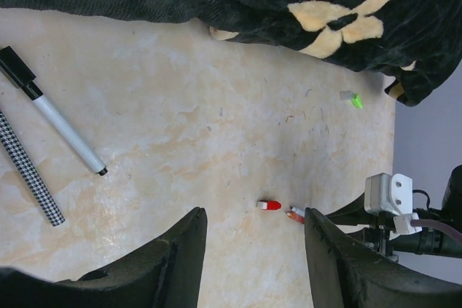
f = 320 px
(1) Shifting the gripper to the camera's left: is that moving closer to the houndstooth-patterned pen at (28, 170)?
Solution: yes
(2) When a scanner sweeps this picture from top to bottom, does it reach the white pen at (8, 62) earlier than the houndstooth-patterned pen at (28, 170)?
Solution: yes
(3) If the robot must leave behind whichever item appears nearer the top of the photo, which of the white pen at (8, 62) or the houndstooth-patterned pen at (28, 170) does it take?
Solution: the houndstooth-patterned pen
(4) As a diptych made by cutting this image in two, which panel shows the houndstooth-patterned pen at (28, 170), right or left?
Solution: left
(5) In a horizontally flipped print of this photo, which half, left or right, should you tell a friend to check for the white pen at (8, 62)?
Solution: right
